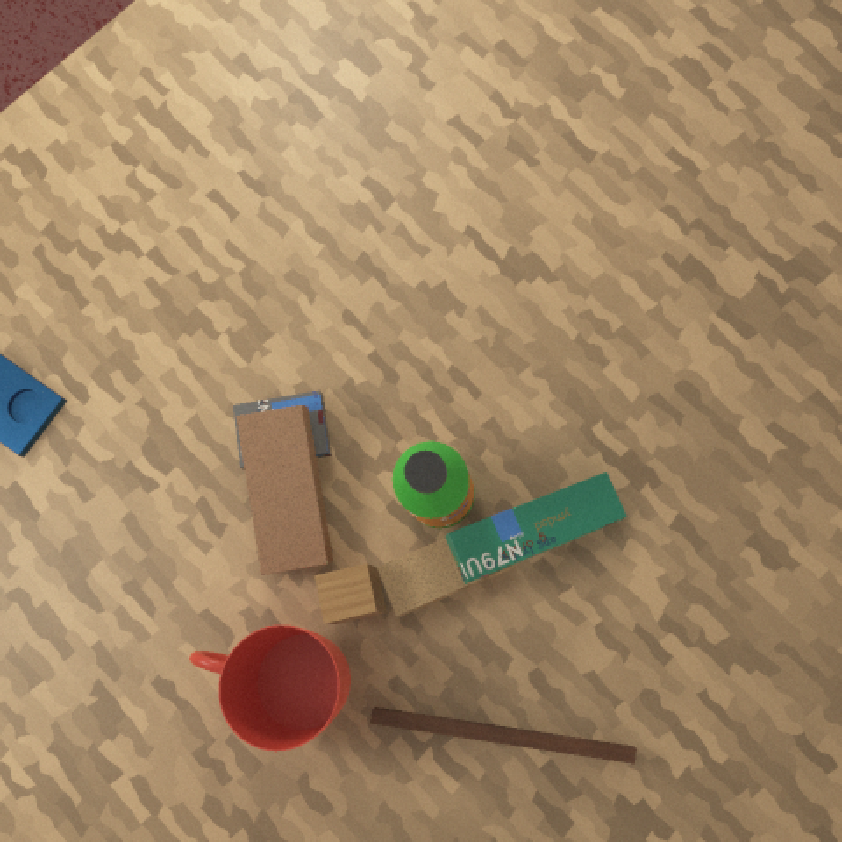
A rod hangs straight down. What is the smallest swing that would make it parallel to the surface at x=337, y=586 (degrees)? 90°
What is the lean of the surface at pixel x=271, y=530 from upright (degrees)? 80°
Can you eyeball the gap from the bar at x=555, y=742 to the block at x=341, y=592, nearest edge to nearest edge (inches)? 2.8 in
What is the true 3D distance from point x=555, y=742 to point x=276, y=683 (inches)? 9.1 in
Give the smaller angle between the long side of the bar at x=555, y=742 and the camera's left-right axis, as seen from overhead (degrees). 9°
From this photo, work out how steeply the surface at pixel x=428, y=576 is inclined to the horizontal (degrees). 0°
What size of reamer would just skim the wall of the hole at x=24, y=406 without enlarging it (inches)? 1.2 in
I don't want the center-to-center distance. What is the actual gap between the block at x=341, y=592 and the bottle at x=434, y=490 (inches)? 2.0 in
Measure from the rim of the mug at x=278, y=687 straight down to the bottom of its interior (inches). 3.2 in
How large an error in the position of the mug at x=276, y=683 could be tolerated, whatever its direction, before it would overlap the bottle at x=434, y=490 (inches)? 4.6 in
